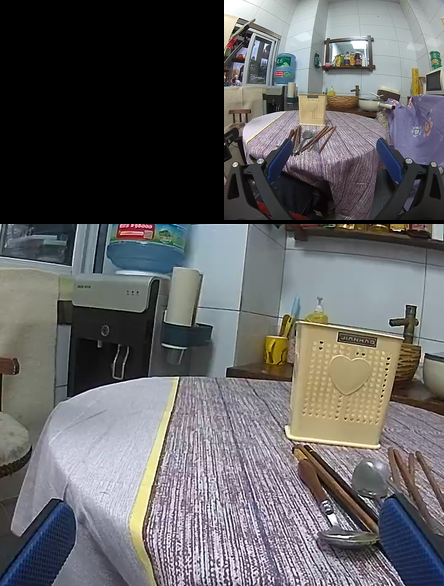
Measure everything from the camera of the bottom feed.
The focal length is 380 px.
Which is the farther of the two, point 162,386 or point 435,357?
point 435,357

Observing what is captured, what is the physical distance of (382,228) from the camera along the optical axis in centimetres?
122.0

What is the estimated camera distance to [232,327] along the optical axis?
3.981ft

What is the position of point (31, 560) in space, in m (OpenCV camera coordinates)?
(-0.049, 0.040, 0.084)

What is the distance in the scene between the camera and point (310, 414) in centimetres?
48.2

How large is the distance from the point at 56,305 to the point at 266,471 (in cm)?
100.6

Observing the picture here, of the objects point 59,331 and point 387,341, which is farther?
point 59,331

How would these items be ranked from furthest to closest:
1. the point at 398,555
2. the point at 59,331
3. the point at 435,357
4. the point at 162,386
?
the point at 59,331 > the point at 435,357 > the point at 162,386 > the point at 398,555

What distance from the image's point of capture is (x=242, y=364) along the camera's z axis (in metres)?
1.280

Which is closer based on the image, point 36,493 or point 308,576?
point 308,576

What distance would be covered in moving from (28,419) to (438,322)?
1498 mm

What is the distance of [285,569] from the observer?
21.8 centimetres

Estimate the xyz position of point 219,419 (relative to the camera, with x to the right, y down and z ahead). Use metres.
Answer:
(-0.003, 0.022, 0.548)

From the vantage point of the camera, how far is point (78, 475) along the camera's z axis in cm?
31.5

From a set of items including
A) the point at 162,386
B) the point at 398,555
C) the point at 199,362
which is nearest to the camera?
the point at 398,555

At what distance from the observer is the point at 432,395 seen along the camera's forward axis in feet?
3.314

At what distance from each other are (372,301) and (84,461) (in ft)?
4.352

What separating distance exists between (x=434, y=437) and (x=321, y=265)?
1066 millimetres

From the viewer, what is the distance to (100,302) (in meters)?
1.071

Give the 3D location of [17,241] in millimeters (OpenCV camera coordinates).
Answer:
(-632, -495, 962)

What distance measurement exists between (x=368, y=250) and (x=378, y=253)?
1.75 inches

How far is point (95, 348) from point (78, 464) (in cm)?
87.3

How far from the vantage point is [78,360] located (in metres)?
1.160
